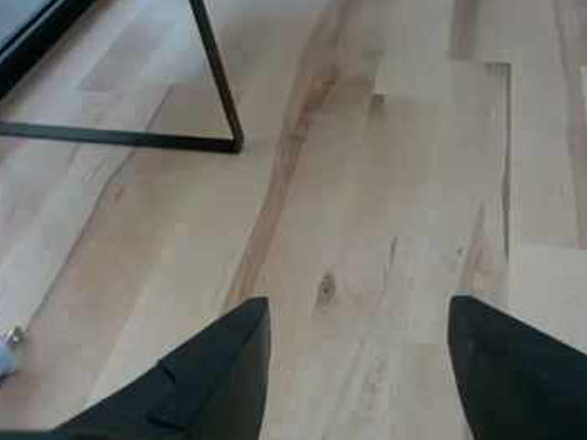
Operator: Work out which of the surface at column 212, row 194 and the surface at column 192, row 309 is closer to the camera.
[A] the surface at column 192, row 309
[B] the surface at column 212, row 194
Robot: A
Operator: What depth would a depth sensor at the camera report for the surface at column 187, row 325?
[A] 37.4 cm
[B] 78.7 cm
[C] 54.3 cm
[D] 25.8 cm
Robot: D
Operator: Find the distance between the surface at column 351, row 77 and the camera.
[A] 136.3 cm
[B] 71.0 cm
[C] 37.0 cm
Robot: C
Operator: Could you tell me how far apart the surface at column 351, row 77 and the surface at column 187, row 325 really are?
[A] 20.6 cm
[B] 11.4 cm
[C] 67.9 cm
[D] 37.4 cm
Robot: A
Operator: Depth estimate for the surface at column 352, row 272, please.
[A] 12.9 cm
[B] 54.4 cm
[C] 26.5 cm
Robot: C
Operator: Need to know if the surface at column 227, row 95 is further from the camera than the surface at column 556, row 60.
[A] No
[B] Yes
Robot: A
